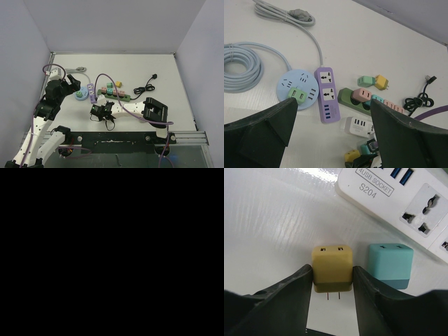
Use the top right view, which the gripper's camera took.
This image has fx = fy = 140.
**Test item: indicate whether the round blue socket located at (304, 79) is located left or right of the gripper. Format: JSON**
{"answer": "left"}

**Sideways adjustment for the purple power strip located at (327, 94)? Use metres. Format: JSON Count left as positive.**
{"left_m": 0.026}

**Determine if the end effector, advanced 0.21 m along its pointing direction, would still be short of the round blue socket located at (304, 79). Format: JSON**
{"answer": false}

**Would moving the gripper 0.3 m in its pointing direction leave it still before the purple power strip located at (327, 94)? Format: JSON**
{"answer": false}

